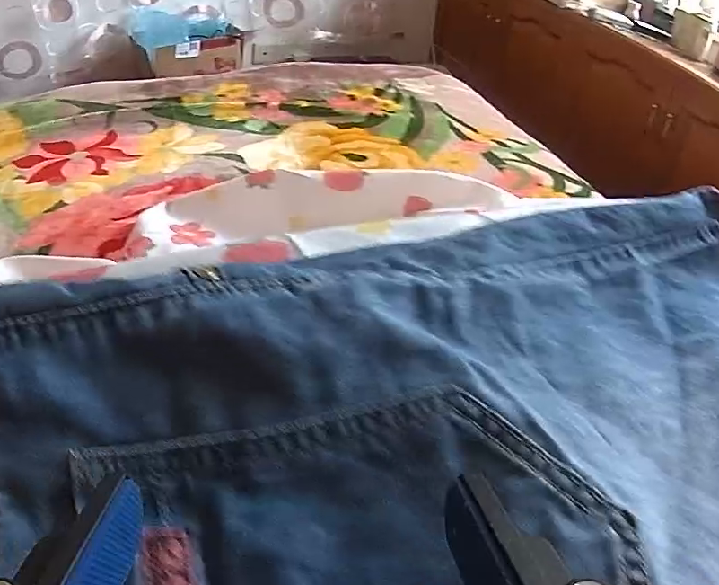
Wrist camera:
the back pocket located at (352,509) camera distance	0.16 metres
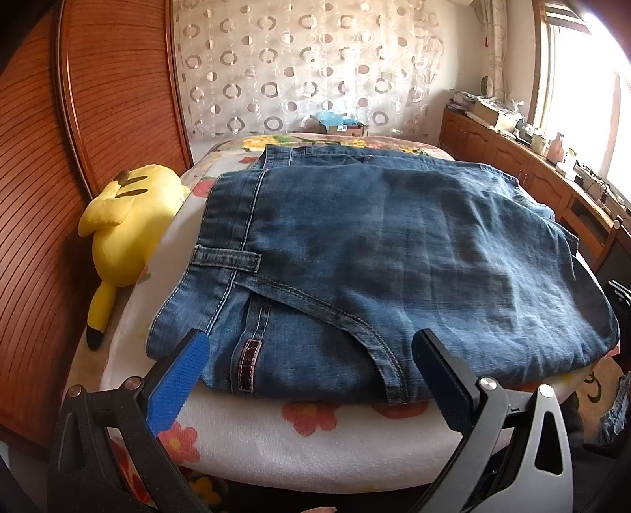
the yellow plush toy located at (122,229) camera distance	0.38 metres
